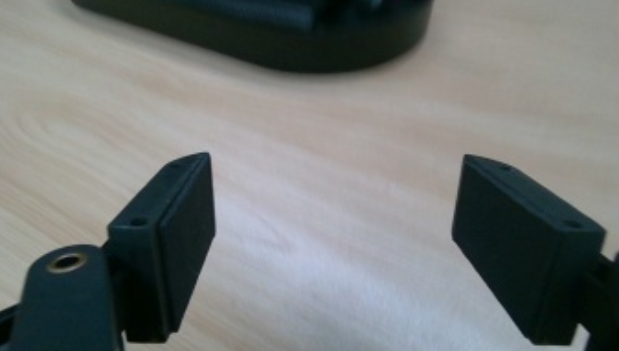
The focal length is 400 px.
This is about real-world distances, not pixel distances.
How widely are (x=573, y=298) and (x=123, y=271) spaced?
8.0 cm

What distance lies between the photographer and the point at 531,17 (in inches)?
10.98

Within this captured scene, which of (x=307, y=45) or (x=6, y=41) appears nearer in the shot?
(x=307, y=45)

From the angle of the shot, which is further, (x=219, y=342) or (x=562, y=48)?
(x=562, y=48)

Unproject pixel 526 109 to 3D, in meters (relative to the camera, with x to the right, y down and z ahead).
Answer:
(0.115, -0.035, 0.212)

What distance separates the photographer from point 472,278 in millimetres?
148

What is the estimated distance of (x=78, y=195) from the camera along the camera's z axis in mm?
173

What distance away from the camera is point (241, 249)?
6.13 inches

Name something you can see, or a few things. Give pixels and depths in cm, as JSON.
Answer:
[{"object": "tray", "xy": [281, 37], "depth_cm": 21.3}]

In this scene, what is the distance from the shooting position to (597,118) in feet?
0.680

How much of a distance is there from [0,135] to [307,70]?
163mm

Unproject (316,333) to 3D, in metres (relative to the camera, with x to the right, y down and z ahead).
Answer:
(0.002, 0.053, 0.134)

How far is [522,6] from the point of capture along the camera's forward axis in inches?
11.42

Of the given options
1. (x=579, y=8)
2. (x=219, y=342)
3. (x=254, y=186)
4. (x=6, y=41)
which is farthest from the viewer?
(x=579, y=8)

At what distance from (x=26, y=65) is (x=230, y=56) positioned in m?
0.127

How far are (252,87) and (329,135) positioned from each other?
0.058 meters

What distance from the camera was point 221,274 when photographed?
0.148m

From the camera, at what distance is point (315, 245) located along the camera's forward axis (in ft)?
0.514
